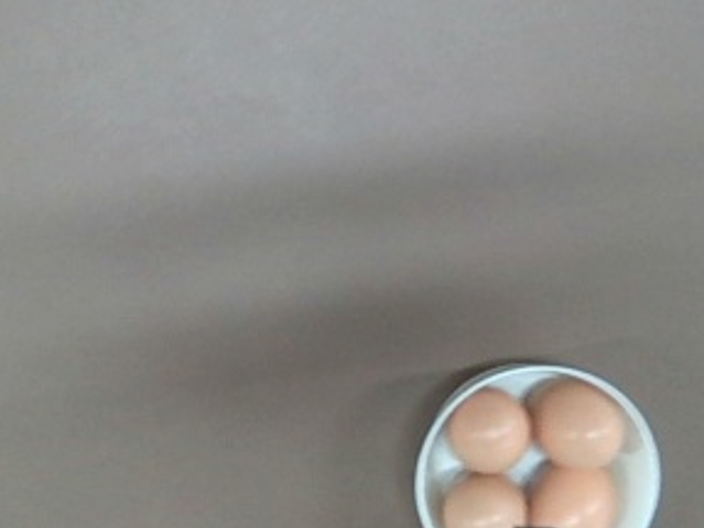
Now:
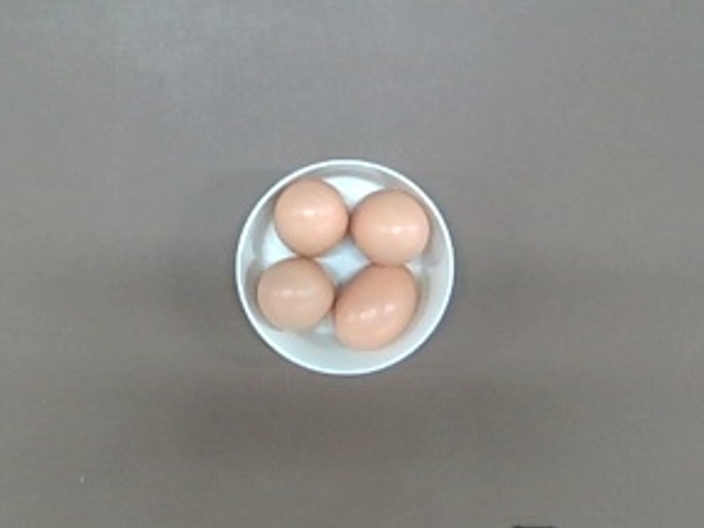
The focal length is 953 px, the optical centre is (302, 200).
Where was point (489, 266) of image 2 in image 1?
[679, 431]
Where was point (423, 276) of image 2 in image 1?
[624, 476]
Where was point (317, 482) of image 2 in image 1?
out of view
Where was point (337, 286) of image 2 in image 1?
[527, 492]
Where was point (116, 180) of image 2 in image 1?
[260, 413]
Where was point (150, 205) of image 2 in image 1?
[302, 432]
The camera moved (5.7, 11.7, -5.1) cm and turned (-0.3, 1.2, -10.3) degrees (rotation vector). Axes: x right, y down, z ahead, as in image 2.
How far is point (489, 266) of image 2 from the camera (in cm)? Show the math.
In image 1: (679, 431)
Lens distortion: small
Without the rotation = (679, 431) rotated by (0.3, -1.2, 10.3) degrees = (609, 485)
Shift in y = 485 − 266 = 219 px
Pixels from centre = 485 − 200 = 285 px
Depth = (focal length × move down − pixels from centre × move ahead) / shift = (953 × 11.7 − 285 × (-5.1)) / 219 = (11150.1 − (-1453.5)) / 219 = 12603.6 / 219 = 57.6 cm
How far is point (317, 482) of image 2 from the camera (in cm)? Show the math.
In image 1: out of view, so can't triangulate
Depth by eye ≈ 58.5 cm
